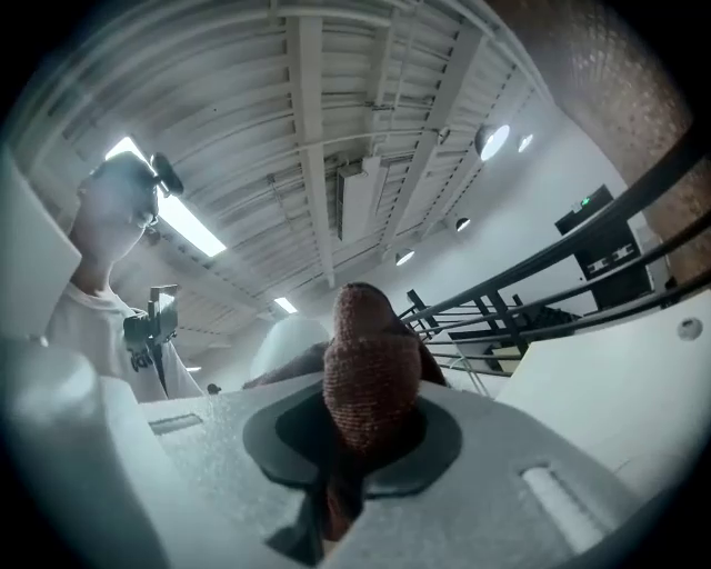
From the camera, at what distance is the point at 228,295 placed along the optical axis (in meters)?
2.29

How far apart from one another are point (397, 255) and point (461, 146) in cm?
286.6

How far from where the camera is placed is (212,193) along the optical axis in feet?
4.11

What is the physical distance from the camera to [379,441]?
64mm

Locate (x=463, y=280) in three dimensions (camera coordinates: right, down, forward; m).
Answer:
(3.839, -0.249, 5.489)

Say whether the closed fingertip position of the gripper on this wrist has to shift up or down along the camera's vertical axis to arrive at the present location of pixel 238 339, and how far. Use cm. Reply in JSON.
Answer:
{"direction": "down", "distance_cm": 146.5}

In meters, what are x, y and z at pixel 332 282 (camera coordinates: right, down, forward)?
(-0.686, -0.128, 4.614)

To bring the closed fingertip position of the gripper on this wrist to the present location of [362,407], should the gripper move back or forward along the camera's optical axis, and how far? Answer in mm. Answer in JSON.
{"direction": "back", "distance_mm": 39}

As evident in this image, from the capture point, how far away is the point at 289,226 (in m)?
2.38

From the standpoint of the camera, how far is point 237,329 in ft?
13.83

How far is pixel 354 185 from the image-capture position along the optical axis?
1925 millimetres

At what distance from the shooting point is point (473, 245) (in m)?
5.59

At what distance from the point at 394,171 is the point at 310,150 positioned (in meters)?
1.81

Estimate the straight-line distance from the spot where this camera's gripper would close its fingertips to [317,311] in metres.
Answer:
4.81

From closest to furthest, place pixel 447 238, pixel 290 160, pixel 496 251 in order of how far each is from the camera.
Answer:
pixel 290 160 → pixel 496 251 → pixel 447 238

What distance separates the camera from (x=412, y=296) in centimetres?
379.8

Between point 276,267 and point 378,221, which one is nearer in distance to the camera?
point 276,267

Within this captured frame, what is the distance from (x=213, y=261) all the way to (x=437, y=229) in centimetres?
682.7

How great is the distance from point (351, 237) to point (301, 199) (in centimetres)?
119.4

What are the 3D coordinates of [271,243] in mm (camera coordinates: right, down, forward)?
(-1377, -699, 2483)

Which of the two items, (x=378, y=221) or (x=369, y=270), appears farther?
(x=369, y=270)

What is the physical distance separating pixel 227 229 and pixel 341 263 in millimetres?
3182

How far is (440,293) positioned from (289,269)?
4569 millimetres

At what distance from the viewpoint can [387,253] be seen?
5.40 meters

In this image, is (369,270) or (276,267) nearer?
(276,267)

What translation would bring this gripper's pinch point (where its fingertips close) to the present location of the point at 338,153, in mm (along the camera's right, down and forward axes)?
(-225, -1669, 1607)

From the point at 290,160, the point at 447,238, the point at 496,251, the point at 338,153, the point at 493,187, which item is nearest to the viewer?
the point at 290,160
